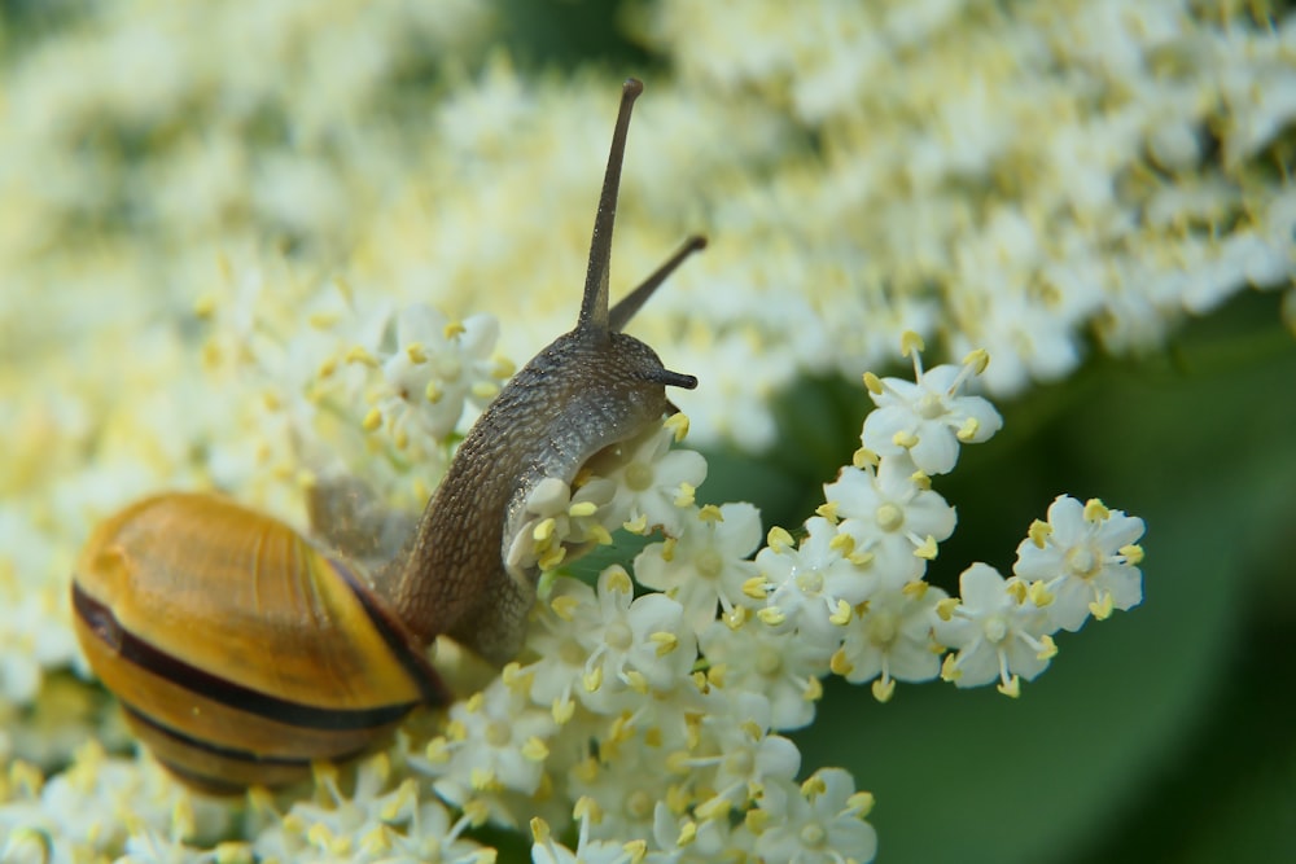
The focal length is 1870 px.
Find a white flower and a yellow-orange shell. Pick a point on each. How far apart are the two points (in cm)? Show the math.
White flower: pixel (634, 644), depth ≈ 9.0 cm
Yellow-orange shell: pixel (241, 643), depth ≈ 9.8 cm
Offset across the image ≈ 2.1 cm
Depth offset = 9.8 − 9.0 = 0.8 cm
Total distance = √(offset across the image² + depth offset²) = √(2.1² + 0.8²) = 2.2 cm
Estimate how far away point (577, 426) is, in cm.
9.4
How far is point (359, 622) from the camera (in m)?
0.099
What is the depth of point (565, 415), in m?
0.095
